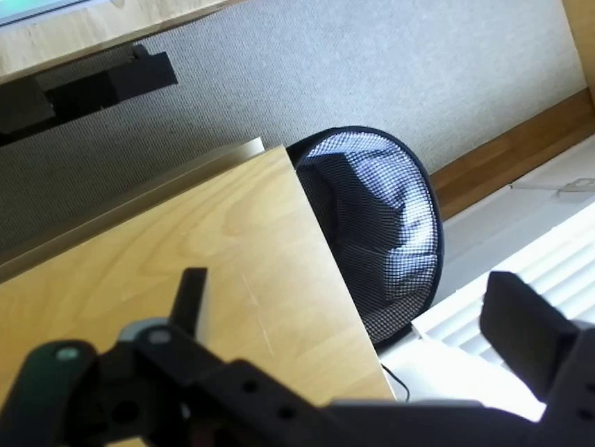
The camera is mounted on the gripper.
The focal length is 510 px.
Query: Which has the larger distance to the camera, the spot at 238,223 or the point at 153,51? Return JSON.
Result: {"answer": "point at 153,51"}
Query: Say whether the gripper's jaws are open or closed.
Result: The gripper's jaws are open.
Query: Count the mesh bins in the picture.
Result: There is one mesh bin.
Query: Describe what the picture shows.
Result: A gripper is held above a light wooden surface, with a round black mesh bin beside it on a grey carpeted floor near a white wall.
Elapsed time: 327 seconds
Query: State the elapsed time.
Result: The elapsed time is 327 seconds.
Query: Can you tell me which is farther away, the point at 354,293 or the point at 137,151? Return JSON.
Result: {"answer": "point at 137,151"}
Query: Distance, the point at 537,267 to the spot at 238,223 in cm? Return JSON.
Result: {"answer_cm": 79.5}
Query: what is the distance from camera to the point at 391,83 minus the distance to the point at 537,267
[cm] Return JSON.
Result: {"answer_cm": 37.2}
